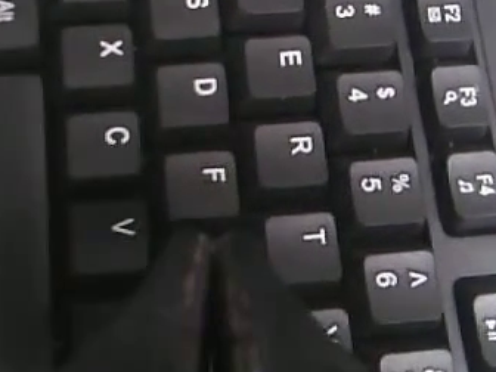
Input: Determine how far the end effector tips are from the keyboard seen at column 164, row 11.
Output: Roughly 2.6in.
